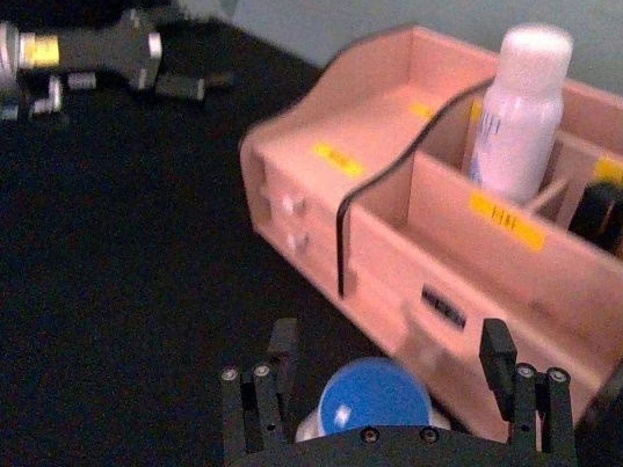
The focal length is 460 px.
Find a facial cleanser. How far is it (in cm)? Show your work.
Pixel: (522, 114)
Opposite edges: (497, 193), (547, 25)
Apparent size = √((547 - 497)² + (193 - 25)²) = 175 px
Actual size ≈ 9.6 cm
Depth = focal length × actual size / apparent size = 460 × 9.6 / 175 = 25.2 cm
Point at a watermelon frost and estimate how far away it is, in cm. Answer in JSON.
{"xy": [371, 403], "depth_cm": 21.8}
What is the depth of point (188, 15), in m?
0.40
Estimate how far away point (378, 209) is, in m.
0.30
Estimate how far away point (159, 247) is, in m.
0.37
